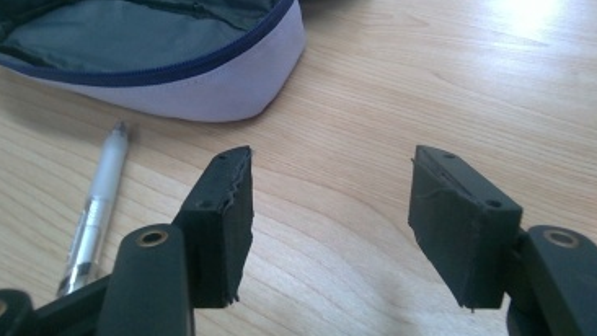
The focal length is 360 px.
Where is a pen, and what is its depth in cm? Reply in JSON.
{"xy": [98, 206], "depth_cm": 15.9}
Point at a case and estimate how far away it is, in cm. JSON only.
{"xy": [145, 31], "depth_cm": 25.1}
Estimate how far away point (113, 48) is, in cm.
24.0
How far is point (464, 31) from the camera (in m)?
0.231
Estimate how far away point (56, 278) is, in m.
0.147
